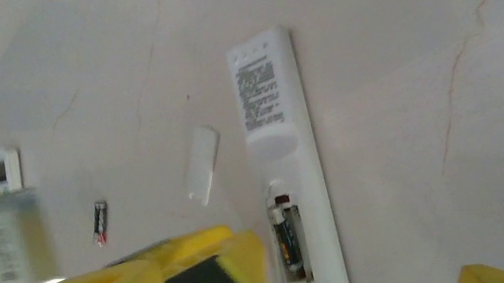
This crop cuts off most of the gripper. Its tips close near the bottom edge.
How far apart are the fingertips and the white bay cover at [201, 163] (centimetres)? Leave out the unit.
23.0
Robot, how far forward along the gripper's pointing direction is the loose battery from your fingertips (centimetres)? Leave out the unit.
23.9
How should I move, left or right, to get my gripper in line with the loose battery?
left
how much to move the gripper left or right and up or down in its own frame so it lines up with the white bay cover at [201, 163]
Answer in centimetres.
8.5 to the left; 8.2 down
